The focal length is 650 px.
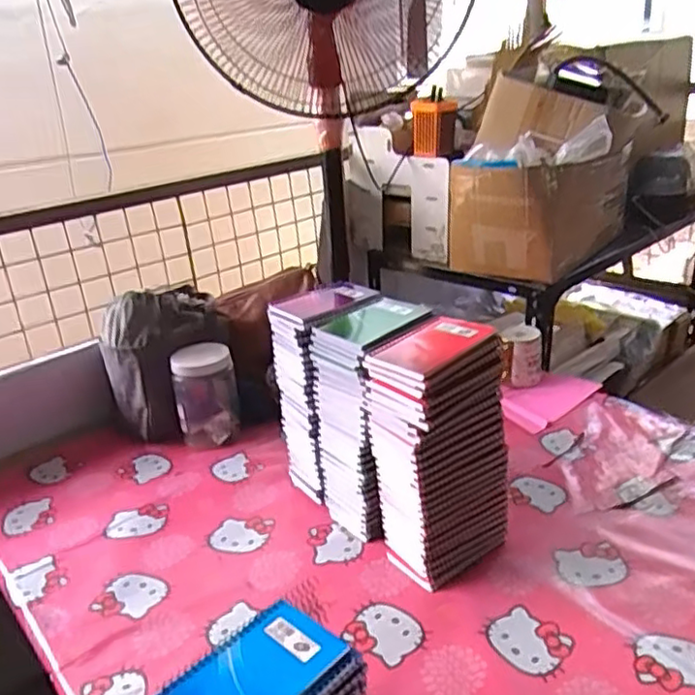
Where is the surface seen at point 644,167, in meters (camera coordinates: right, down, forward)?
(0.717, -0.436, 1.568)

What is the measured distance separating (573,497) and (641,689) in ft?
0.99

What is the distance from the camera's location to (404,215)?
1.42m

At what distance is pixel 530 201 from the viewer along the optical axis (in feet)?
3.78

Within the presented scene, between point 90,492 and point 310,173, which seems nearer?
point 90,492

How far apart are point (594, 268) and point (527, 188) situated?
23.5 cm

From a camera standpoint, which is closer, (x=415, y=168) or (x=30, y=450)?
(x=30, y=450)

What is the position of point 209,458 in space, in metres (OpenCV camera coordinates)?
(-0.225, 0.180, 1.057)

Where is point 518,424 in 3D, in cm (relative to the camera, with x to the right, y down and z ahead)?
(27.7, 12.5, 105.5)

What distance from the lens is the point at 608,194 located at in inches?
49.98

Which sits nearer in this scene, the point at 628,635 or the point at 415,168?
the point at 628,635

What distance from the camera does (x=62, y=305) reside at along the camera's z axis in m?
1.10

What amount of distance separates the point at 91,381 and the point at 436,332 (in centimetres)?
67.5

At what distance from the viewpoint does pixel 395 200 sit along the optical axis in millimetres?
1412

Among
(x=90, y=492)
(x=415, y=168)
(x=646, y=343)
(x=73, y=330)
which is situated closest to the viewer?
(x=90, y=492)

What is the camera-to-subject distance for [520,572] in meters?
0.77

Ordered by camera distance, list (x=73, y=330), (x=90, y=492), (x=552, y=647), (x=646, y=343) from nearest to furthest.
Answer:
(x=552, y=647)
(x=90, y=492)
(x=73, y=330)
(x=646, y=343)

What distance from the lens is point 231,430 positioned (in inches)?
42.94

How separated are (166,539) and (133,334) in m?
0.34

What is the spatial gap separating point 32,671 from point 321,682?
847 mm

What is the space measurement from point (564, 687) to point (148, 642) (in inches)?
17.23

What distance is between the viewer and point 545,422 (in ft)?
3.47

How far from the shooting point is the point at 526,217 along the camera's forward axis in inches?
45.91
